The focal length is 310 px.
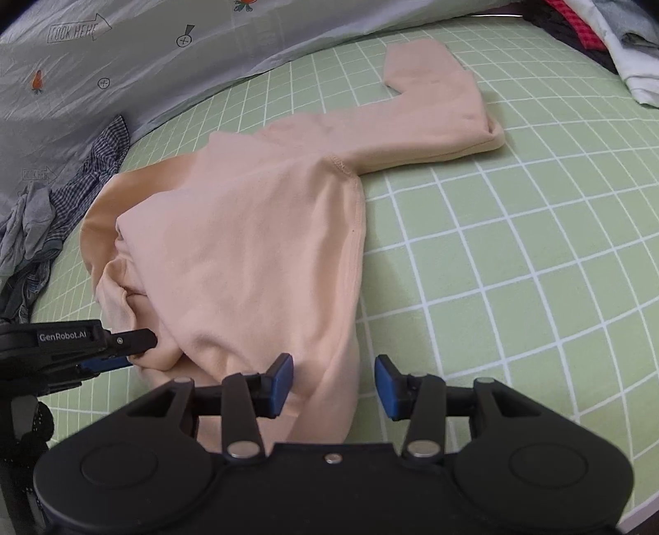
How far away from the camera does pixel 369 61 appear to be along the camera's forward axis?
34.5 cm

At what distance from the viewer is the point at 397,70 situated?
300 mm

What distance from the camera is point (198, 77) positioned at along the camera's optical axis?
42.8cm

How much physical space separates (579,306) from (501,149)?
14.8cm

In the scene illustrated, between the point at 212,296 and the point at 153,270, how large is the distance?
0.204 ft

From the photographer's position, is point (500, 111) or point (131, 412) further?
point (500, 111)

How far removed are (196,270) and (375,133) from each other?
19.8cm

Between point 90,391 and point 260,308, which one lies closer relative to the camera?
point 260,308

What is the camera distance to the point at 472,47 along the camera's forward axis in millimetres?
306

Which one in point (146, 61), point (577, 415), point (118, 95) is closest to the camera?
point (577, 415)

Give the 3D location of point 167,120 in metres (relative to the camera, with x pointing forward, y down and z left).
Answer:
(0.480, -0.331, 0.339)

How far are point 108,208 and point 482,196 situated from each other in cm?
39.6

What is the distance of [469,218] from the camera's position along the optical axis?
20.2 cm

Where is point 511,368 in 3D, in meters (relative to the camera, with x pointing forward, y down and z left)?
(0.153, 0.048, -0.101)

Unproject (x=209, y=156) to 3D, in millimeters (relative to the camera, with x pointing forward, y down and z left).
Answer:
(311, -150, 147)

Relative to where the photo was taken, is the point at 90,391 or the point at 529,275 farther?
the point at 90,391

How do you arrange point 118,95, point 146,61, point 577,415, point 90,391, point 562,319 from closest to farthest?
point 577,415, point 562,319, point 90,391, point 146,61, point 118,95

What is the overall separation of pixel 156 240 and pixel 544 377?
10.99 inches

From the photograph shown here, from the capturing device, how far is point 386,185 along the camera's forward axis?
0.235 m

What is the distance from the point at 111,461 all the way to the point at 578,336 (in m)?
0.221

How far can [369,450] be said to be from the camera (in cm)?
5.6

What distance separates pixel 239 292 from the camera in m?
0.175

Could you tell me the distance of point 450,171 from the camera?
0.733 feet
